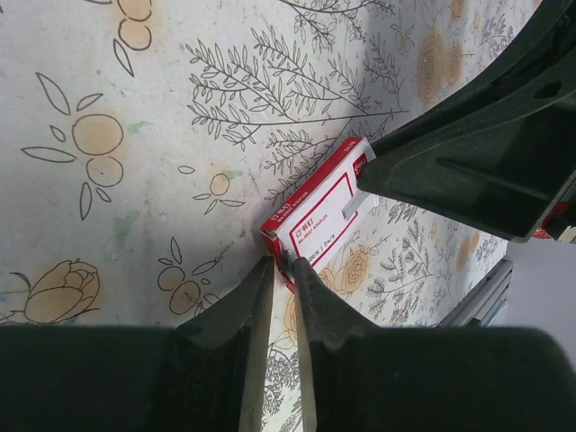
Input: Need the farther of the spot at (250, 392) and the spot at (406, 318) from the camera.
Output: spot at (406, 318)
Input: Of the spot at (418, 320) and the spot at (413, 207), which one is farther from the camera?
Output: spot at (418, 320)
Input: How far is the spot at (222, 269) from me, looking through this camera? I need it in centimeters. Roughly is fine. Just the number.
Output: 13
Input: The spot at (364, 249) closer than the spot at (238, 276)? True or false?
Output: False.
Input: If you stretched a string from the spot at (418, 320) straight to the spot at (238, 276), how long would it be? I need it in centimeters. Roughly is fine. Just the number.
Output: 23
